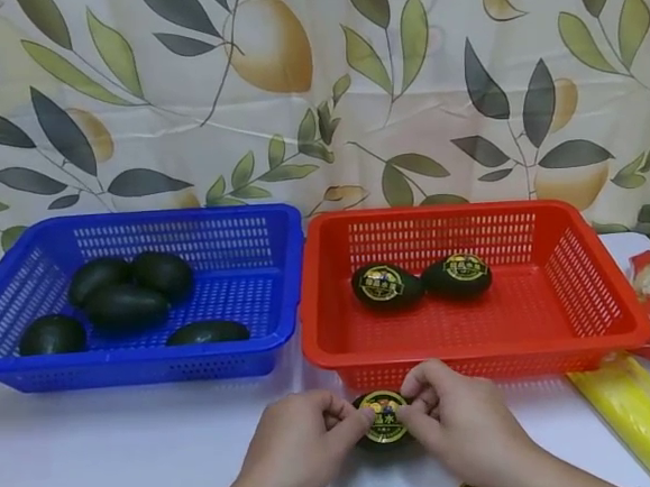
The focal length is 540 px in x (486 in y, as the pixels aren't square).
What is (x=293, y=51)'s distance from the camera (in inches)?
23.23

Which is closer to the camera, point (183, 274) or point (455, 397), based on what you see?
point (455, 397)

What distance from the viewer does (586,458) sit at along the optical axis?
56.8 cm

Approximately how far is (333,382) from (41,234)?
43.6 cm

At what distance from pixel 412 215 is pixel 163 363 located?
1.173 feet

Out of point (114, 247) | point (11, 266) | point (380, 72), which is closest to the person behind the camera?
point (380, 72)

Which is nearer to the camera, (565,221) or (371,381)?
(371,381)

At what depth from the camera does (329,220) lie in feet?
2.240

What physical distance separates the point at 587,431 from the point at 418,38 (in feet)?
1.691

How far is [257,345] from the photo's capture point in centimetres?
53.8

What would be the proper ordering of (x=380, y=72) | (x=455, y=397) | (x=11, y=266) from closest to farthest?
(x=455, y=397) → (x=380, y=72) → (x=11, y=266)

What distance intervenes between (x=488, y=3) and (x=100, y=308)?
0.587m

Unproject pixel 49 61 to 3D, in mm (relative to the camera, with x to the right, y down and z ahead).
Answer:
(-287, -212, 601)

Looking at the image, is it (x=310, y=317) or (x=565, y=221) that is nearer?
(x=310, y=317)

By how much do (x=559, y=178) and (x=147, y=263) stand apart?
0.561 meters

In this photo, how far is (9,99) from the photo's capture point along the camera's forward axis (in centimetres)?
63.0

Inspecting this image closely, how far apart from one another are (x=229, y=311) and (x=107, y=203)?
22.4 cm

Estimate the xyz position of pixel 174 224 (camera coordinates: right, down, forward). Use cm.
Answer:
(-20.1, -2.9, 75.7)

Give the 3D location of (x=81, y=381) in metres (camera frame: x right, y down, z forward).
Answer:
(-0.250, 0.159, 0.595)

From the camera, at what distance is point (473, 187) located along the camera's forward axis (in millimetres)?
706

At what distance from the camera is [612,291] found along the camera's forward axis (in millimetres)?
544

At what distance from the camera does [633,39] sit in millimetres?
581

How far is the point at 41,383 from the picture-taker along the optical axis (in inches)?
23.40
